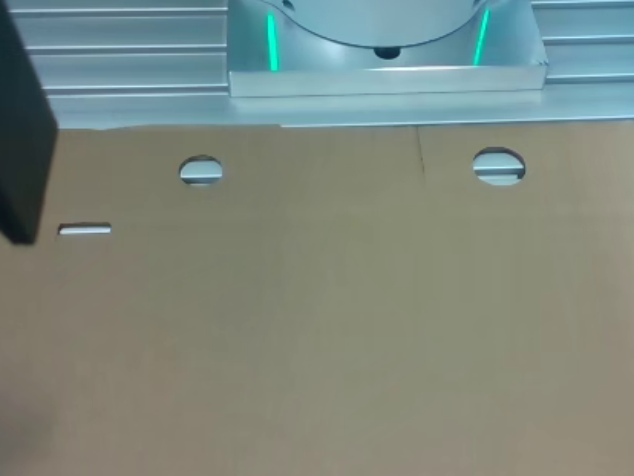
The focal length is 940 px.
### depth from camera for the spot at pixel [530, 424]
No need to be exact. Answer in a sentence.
From the lens, the spot at pixel [530, 424] is about 17 inches away.

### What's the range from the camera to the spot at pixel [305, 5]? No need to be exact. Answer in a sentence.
The spot at pixel [305, 5] appears at a camera distance of 23 inches.

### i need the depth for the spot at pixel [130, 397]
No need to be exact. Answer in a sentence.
From the viewpoint of this photo, the spot at pixel [130, 397] is 17 inches away.

